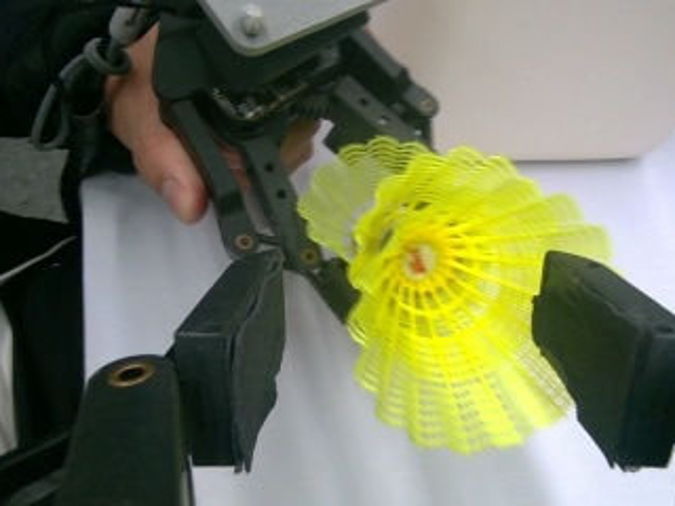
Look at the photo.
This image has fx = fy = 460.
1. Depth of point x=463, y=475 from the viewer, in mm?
I'd estimate 203 mm.
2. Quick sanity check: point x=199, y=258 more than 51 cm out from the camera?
no
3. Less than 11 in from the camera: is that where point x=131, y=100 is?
yes
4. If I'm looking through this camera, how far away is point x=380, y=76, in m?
Close to 0.176 m.
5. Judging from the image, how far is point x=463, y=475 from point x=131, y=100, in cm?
The distance is about 21.1 cm.
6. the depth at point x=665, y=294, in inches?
Somewhere near 10.9 in.
